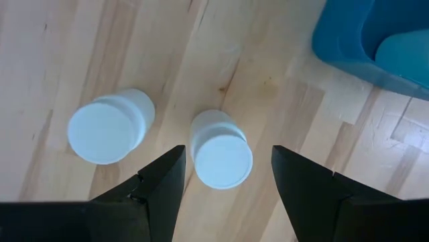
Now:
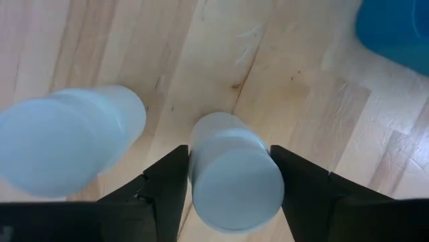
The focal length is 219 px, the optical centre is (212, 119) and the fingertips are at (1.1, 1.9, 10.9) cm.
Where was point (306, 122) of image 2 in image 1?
[276, 116]
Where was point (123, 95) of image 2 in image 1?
[138, 96]
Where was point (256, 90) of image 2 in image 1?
[238, 92]
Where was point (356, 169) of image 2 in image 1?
[316, 151]
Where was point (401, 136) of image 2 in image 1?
[349, 125]
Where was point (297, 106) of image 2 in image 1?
[269, 104]
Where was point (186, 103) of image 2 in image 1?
[185, 101]
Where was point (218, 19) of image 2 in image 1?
[209, 38]
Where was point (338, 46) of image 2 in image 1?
[299, 58]
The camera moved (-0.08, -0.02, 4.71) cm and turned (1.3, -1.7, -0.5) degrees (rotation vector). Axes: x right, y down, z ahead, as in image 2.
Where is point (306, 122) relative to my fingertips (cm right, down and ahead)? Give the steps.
Same point in image 1: (276, 116)
Lens distortion: small
Corrected for the turn = (276, 116) rotated by (-1.3, 1.7, 0.5) degrees = (283, 122)
Parallax in x = 283 − 306 = -23 px
Pixels from centre = 283 − 212 = 71 px
Depth = (focal length × move right − pixels from centre × move ahead) / parallax = (219 × (-0.08) − 71 × 4.71) / (-23) = (-17.52 − 334.41) / (-23) = -351.93 / (-23) = 15.3 cm
Right of the camera = (x − centre x) × depth / focal length = (306 − 212) × 15.3 / 219 = 6.6 cm
Down from the camera = (y − centre y) × depth / focal length = (122 − 119) × 15.3 / 219 = 0.2 cm
From the fingertips = (right, down, depth) − fingertips = (6.6, 0.2, 15.3) − (1.1, 1.9, 10.9) = (5.5, -1.7, 4.4) cm
Between the fingers? no
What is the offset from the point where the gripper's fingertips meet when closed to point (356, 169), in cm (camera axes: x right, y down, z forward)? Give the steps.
Same point in image 1: (316, 151)
Lens distortion: small
Corrected for the turn = (316, 151) rotated by (-1.3, 1.7, 0.5) degrees = (324, 158)
Parallax in x = 324 − 356 = -32 px
Pixels from centre = 324 − 212 = 112 px
Depth = (focal length × move right − pixels from centre × move ahead) / parallax = (219 × (-0.08) − 112 × 4.71) / (-32) = (-17.52 − 527.52) / (-32) = -545.04 / (-32) = 17.0 cm
Right of the camera ≈ 11.3 cm
Down from the camera ≈ 3.9 cm
From the fingertips = (right, down, depth) − fingertips = (11.3, 3.9, 17.0) − (1.1, 1.9, 10.9) = (10.2, 2.0, 6.1) cm
Between the fingers? no
